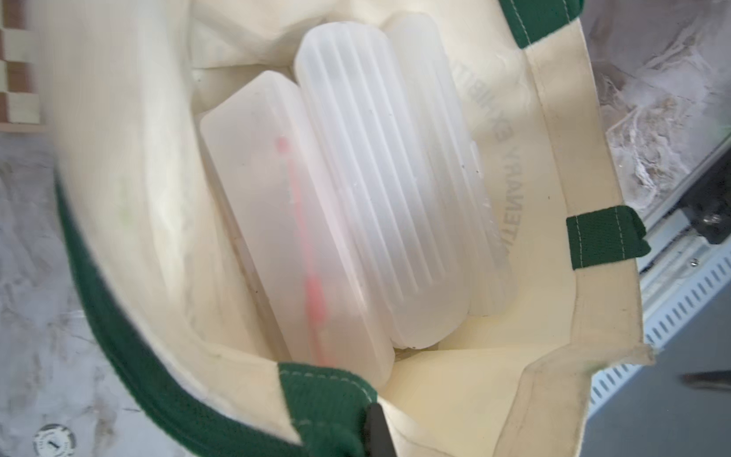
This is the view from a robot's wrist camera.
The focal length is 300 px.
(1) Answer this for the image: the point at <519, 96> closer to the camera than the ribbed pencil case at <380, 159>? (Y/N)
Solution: N
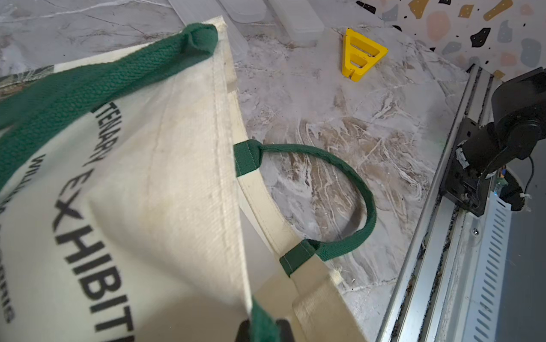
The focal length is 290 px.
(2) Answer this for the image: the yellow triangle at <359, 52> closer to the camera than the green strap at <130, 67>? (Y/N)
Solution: N
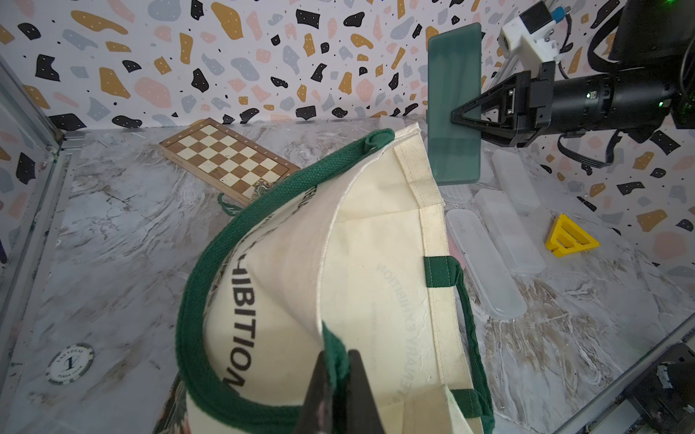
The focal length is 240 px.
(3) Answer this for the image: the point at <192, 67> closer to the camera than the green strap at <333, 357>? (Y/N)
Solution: N
